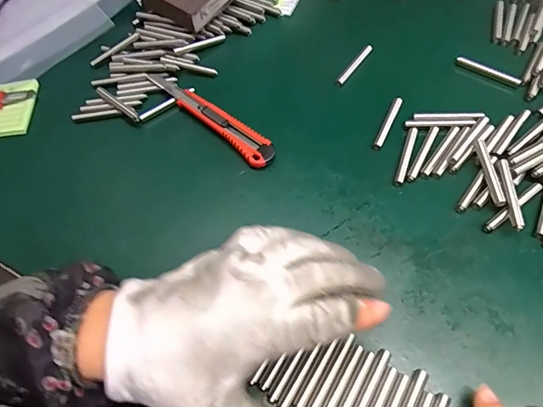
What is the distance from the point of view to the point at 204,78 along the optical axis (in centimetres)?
41.5

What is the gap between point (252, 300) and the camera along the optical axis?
0.22 metres

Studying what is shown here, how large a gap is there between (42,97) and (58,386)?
0.31 m

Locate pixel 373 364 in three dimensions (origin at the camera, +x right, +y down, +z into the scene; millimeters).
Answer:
(63, 100, 270)

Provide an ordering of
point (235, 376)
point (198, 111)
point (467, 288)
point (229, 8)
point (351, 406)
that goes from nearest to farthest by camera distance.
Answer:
point (235, 376) < point (351, 406) < point (467, 288) < point (198, 111) < point (229, 8)

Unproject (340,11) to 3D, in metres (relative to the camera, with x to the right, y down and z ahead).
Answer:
(0.075, -0.211, 0.460)

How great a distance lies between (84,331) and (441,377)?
0.694ft

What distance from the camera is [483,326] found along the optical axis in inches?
11.14

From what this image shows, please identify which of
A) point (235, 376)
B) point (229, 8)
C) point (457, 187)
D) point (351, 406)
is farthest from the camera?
point (229, 8)

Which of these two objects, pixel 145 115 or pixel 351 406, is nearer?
pixel 351 406

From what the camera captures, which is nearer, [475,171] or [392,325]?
[392,325]

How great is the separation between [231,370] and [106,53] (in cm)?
36.0

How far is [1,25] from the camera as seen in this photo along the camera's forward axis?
476mm

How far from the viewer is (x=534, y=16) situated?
1.380ft

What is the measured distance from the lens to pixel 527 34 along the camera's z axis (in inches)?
16.18

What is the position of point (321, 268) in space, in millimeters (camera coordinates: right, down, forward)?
(28, 36, 239)

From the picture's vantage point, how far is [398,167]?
346 mm

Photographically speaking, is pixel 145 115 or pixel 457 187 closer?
pixel 457 187

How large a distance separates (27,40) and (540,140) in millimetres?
513

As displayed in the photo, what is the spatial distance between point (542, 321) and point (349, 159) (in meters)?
0.18

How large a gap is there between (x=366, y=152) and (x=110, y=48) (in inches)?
11.22

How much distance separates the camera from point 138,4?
0.46m

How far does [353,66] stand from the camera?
16.10 inches
